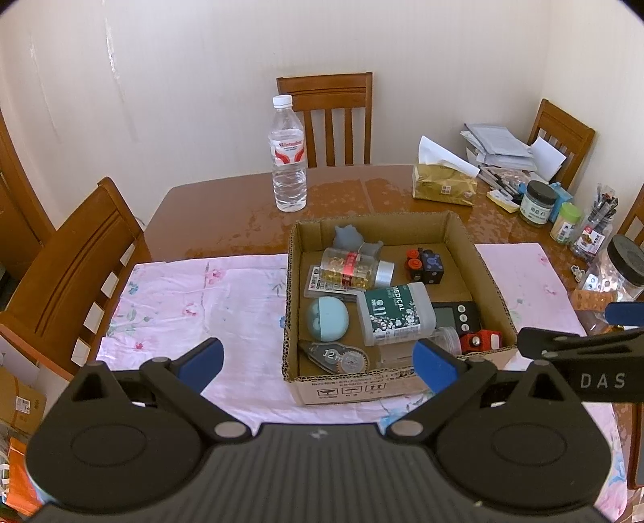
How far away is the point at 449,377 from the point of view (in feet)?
0.32

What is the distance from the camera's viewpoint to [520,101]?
3.583ft

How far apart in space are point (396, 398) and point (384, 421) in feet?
0.11

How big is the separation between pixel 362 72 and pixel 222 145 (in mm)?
705

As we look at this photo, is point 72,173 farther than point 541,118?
Yes

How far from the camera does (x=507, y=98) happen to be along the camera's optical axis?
3.579ft

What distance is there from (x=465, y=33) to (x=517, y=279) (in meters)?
1.19

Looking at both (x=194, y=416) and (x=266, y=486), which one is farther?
(x=194, y=416)

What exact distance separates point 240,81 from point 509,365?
1303 millimetres

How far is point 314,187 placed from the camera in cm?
63.3

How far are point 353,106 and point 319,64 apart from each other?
0.23 m

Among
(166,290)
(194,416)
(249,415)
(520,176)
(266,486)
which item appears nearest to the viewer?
(266,486)

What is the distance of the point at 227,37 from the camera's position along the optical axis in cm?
89.6

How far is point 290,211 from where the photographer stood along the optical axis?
22.67 inches

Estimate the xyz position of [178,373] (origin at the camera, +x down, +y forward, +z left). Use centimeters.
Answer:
(3.7, 9.4, 5.0)

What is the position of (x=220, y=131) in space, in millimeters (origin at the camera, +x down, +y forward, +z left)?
(-627, 1197, 444)

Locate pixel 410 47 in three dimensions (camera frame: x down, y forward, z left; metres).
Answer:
(-0.940, 0.961, -0.384)

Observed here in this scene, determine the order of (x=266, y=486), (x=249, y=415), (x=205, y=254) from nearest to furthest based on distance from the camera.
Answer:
(x=266, y=486), (x=249, y=415), (x=205, y=254)

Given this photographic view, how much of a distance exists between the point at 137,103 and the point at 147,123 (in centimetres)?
11.9

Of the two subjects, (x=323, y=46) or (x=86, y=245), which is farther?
(x=323, y=46)

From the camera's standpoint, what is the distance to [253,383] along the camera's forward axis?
337mm

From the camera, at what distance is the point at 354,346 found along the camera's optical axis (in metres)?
0.35

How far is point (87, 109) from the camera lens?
3.197 feet
